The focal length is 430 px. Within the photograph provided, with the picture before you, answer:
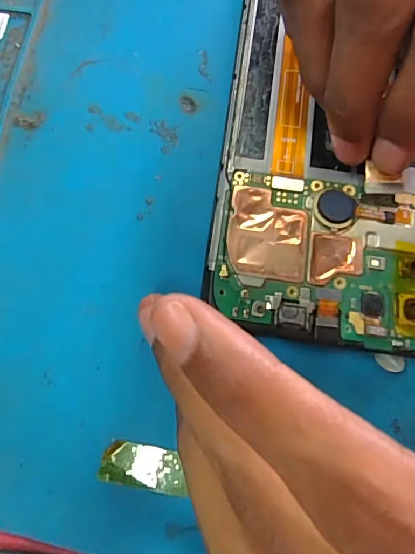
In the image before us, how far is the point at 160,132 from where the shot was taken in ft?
0.456

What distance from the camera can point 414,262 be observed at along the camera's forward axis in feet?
0.416

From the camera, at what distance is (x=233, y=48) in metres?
0.143

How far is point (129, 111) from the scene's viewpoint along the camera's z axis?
14.0cm

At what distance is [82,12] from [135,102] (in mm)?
44

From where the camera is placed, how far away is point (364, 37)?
0.092 m

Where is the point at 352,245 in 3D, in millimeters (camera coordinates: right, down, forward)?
(43, -12, 127)

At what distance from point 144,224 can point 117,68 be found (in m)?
0.059

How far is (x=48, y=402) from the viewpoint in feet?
0.427

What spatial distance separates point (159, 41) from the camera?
0.145 m

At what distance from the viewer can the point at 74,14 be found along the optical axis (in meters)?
0.144

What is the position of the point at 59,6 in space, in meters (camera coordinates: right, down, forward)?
(-0.056, -0.102, 0.144)

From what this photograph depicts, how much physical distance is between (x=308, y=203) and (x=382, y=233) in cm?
2.4

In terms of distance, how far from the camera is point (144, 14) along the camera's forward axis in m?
0.146

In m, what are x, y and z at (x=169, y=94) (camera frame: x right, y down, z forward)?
(-0.013, -0.066, 0.141)

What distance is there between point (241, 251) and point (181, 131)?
0.155 feet

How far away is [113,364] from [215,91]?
0.095 metres
